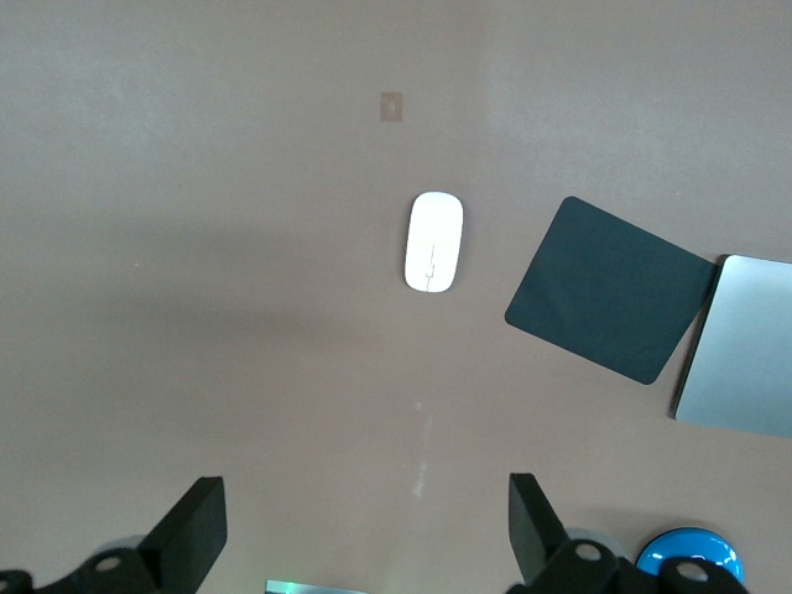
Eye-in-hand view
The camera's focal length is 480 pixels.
### Forward distance along the approach axis, fingertips to the mouse? Answer in m. Roughly is fine. Number only.
0.38

### What translation, sideways and vertical only, points the jaws at the mouse? Answer in m. Roughly is fine.
right 0.05 / up 0.12

